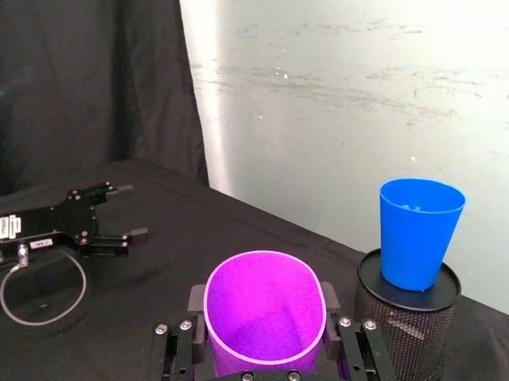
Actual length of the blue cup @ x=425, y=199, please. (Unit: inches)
3.8 in
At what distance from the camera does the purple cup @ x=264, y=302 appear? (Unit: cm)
16.9 cm
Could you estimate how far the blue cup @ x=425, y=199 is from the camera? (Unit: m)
0.311 m
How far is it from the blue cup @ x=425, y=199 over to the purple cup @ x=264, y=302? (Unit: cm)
21.4 cm
